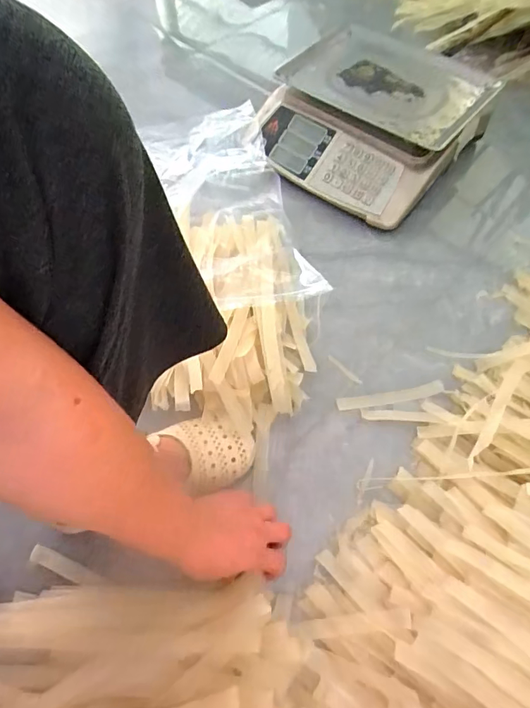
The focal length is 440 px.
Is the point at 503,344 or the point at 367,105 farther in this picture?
the point at 367,105

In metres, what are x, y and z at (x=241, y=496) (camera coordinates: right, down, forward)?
(-0.025, 0.149, 0.464)

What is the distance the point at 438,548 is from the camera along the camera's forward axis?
0.477 m

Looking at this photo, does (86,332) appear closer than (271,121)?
Yes

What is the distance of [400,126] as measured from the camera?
2.373ft

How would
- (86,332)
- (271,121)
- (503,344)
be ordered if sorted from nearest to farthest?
(86,332)
(503,344)
(271,121)

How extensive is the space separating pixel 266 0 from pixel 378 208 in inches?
39.72

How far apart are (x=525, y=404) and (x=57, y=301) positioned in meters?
0.565

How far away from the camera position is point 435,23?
0.996 meters

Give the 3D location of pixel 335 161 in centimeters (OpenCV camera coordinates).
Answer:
(12.0, -32.9, 75.4)

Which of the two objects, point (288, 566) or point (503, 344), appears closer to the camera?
point (288, 566)

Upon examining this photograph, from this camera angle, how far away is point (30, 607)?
0.468m

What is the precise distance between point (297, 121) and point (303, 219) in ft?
0.605

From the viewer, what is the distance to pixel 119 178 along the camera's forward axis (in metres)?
0.247

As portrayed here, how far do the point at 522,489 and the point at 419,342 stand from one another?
23.4cm

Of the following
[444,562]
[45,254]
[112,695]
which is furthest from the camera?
[444,562]

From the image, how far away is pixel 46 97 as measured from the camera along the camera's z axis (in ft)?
0.712

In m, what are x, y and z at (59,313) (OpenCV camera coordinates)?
(-0.123, -0.024, 0.264)

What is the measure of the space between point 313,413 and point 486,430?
21.0 cm

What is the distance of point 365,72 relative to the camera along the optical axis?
2.680 ft

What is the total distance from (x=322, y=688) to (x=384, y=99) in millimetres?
829

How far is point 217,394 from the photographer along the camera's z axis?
55.3 centimetres

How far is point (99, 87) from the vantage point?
24.0 centimetres
